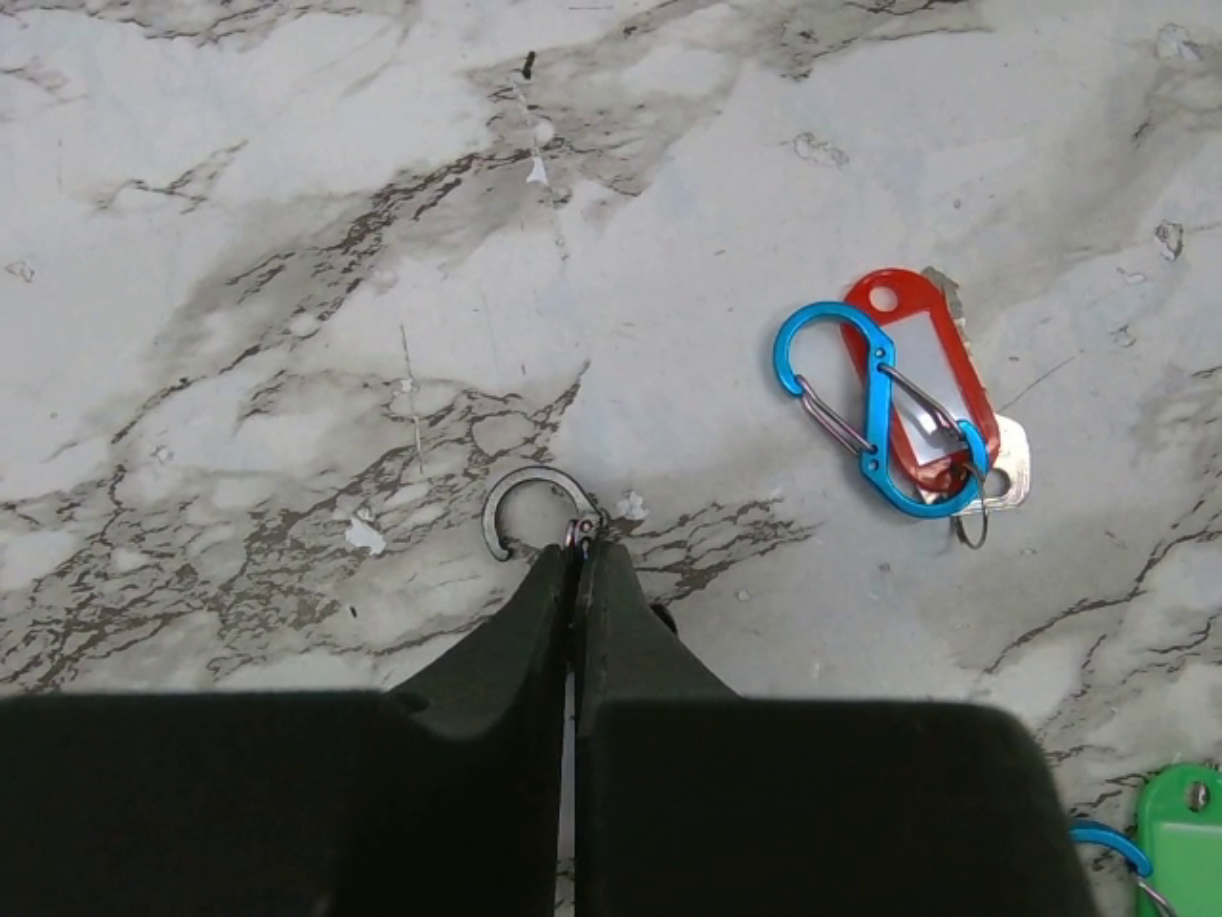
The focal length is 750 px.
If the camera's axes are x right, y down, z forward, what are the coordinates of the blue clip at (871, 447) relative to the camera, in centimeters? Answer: (5.1, -0.4, 14.9)
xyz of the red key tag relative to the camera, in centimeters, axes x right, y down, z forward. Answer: (5.9, -3.6, 15.7)
